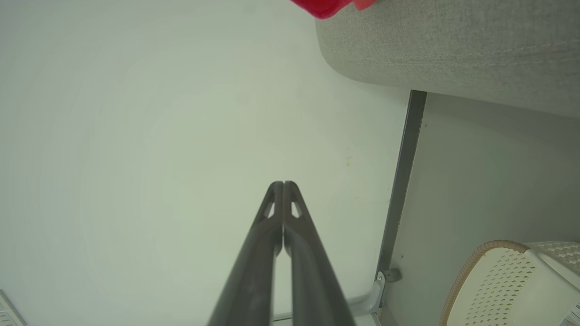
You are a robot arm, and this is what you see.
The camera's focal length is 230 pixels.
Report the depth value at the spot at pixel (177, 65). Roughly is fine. 51 centimeters
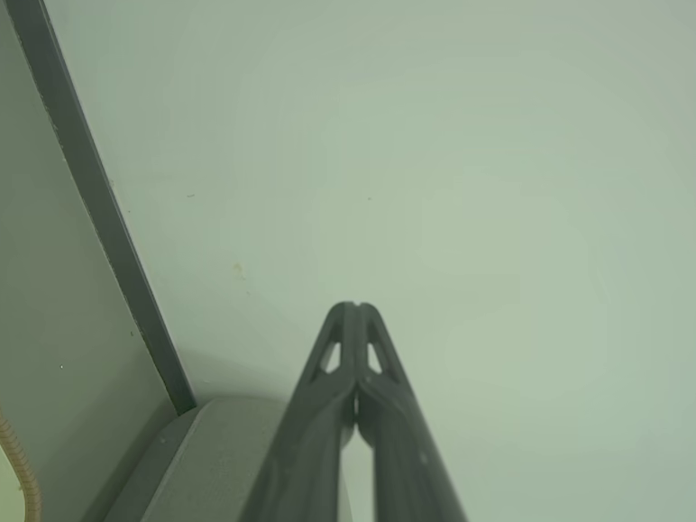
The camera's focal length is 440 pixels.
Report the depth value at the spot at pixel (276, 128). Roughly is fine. 58 centimeters
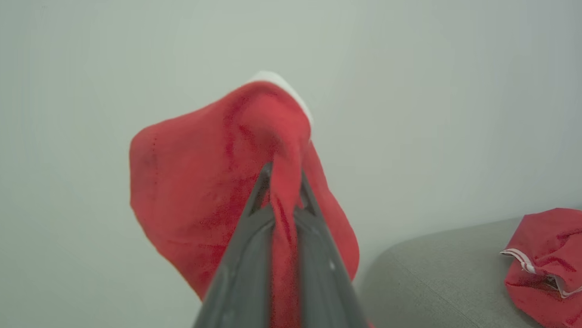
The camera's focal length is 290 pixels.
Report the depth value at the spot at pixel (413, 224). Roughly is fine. 76 centimeters
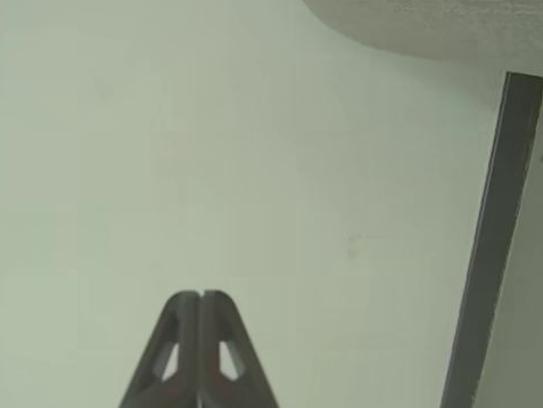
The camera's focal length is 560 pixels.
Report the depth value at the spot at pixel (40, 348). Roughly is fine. 62 centimeters
